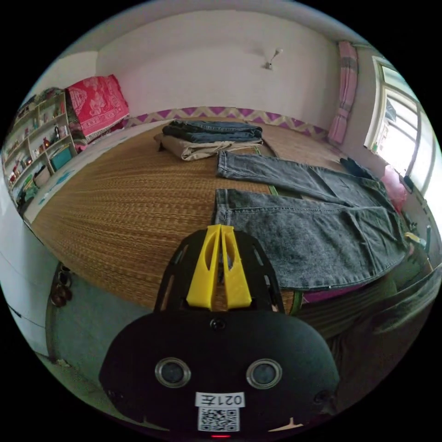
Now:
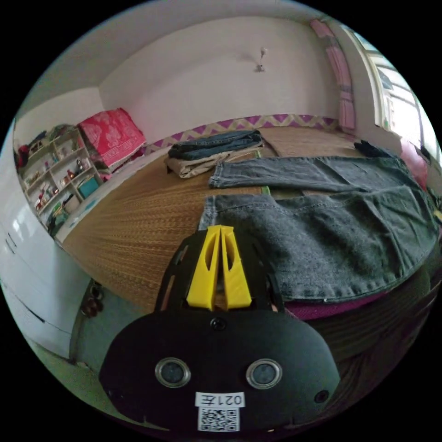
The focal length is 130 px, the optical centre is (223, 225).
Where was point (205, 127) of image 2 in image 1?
[195, 109]
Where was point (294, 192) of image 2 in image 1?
[294, 195]
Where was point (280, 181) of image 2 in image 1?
[284, 183]
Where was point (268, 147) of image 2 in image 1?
[264, 145]
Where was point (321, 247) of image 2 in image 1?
[321, 246]
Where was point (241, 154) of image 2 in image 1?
[242, 147]
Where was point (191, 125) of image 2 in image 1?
[181, 105]
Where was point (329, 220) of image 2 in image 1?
[324, 224]
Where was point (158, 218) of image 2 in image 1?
[160, 201]
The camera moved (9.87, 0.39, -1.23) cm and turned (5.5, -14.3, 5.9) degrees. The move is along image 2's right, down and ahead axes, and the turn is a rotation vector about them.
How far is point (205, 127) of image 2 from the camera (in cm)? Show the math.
Match in image 1: (195, 109)
Lens distortion: too large to triangulate
Depth ~ 177.4 cm
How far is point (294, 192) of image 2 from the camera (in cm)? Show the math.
Match in image 1: (294, 195)
Lens distortion: too large to triangulate
Depth ~ 31.1 cm
